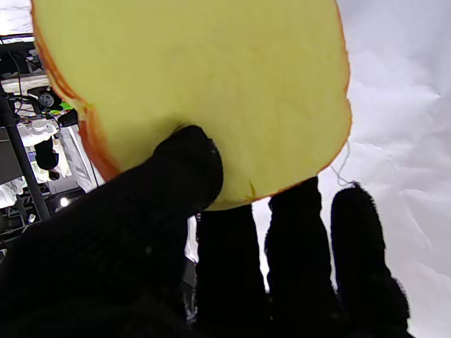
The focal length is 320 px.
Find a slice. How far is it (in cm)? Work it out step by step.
Pixel: (189, 36)
Edges: (51, 80), (348, 80)
Size in pixels = 348 - 51 = 297 px
Real size ≈ 9.8 cm
Depth = focal length * real size / size in pixels = 320 * 9.8 / 297 = 10.6 cm
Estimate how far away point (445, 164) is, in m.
0.632
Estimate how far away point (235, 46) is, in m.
0.110
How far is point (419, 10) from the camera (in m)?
0.610
